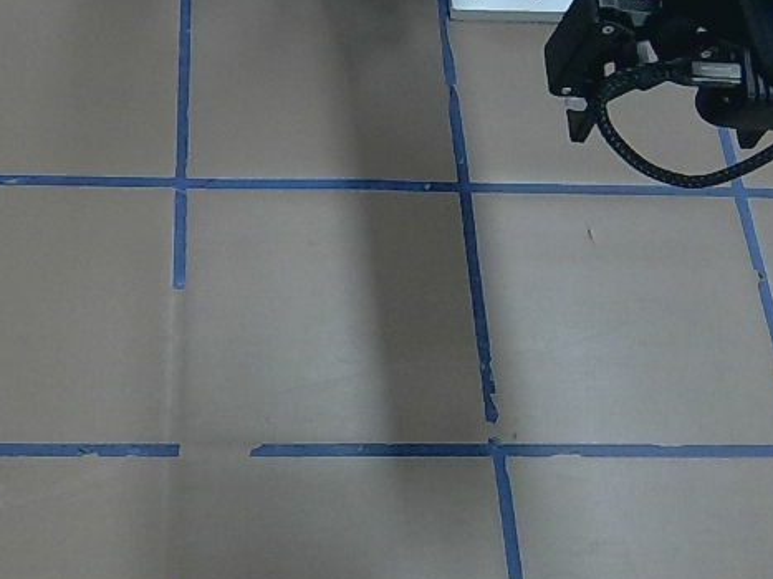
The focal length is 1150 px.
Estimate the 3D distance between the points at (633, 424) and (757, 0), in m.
0.485
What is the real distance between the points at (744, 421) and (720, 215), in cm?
19.0
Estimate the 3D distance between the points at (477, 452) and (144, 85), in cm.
43.0
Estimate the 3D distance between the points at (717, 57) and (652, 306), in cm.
43.4
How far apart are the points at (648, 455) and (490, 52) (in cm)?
39.8
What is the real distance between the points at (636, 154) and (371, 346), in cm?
30.6
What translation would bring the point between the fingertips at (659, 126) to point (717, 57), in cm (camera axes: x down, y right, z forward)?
-2.1, -0.3, -8.7
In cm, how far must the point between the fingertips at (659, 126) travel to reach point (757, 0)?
16.8
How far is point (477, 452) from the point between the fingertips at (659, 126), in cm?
32.7
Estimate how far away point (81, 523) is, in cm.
82.5
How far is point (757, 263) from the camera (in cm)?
95.3
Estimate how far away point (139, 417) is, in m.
0.864
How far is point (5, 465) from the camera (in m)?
0.838
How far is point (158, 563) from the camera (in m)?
0.809
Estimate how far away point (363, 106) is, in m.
1.026
